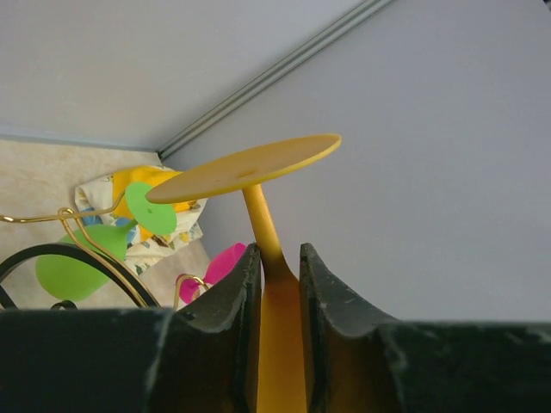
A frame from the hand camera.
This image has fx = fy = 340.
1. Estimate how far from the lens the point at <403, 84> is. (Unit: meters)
about 0.77 m
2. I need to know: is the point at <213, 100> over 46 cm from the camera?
yep
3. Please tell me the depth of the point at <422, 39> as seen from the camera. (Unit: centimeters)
about 75 cm
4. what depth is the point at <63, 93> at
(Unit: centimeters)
about 57 cm
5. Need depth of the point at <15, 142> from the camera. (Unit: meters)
about 0.57 m
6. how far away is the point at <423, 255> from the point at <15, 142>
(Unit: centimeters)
about 84 cm
